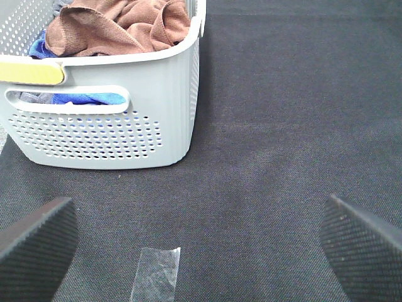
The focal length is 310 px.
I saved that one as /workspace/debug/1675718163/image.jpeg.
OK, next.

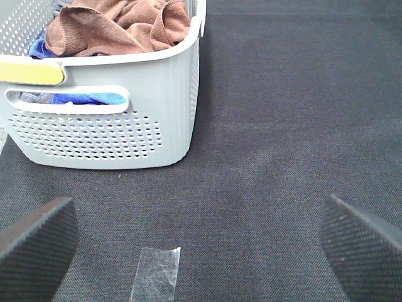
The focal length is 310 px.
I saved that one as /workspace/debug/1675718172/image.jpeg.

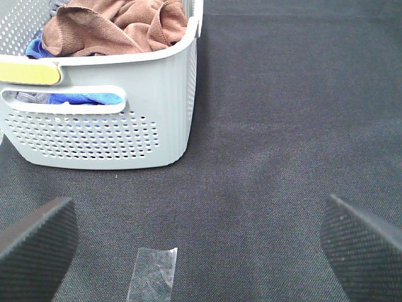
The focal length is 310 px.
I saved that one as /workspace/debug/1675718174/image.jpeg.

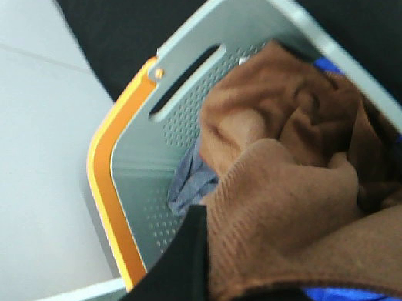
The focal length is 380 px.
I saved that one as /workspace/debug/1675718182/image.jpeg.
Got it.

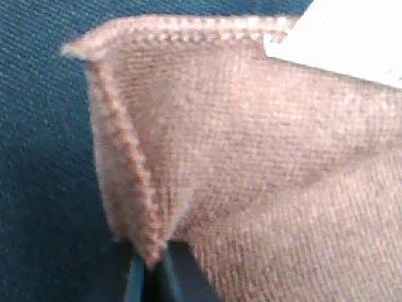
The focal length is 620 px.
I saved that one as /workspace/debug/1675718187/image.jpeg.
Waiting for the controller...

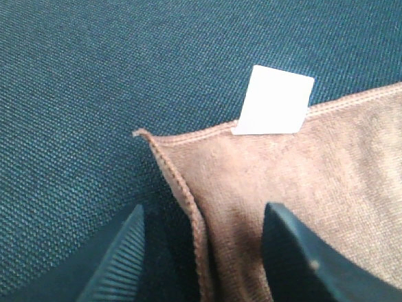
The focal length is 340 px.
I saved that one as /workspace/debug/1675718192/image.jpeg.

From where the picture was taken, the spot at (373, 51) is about 18.3cm away.
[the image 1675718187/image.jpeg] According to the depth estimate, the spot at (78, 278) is 16.0cm from the camera.
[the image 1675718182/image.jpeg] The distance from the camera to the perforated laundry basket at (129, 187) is 43.8cm.
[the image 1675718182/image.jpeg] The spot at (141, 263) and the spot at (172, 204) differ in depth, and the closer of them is the spot at (141, 263).
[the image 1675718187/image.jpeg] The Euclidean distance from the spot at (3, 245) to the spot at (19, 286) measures 1.1cm.
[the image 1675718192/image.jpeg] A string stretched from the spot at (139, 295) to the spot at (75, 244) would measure 3.2cm.
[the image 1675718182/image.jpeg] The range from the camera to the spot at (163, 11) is 60.2cm.
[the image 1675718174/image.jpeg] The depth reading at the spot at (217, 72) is 56.3cm.
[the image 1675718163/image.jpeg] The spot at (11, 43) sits 42.2cm from the camera.
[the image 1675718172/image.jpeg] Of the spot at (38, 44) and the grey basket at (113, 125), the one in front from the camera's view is the grey basket at (113, 125).
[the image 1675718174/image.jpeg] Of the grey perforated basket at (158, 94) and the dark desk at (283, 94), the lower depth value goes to the grey perforated basket.
